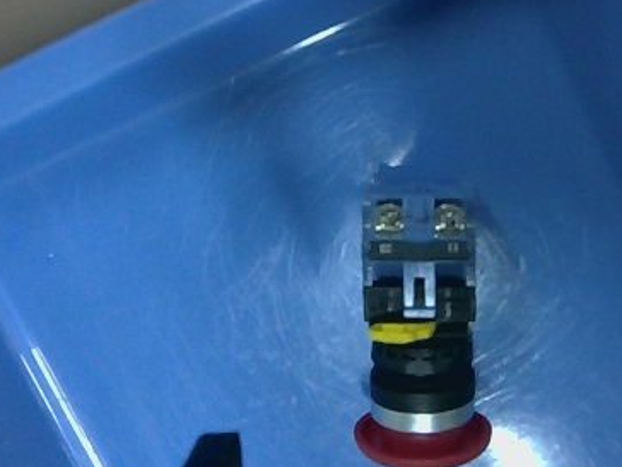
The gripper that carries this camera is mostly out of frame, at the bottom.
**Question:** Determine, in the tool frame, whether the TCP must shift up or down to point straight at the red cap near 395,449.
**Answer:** down

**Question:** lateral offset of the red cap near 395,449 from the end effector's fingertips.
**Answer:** left 0.018 m

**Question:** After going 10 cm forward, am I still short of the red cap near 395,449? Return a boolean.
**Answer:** false

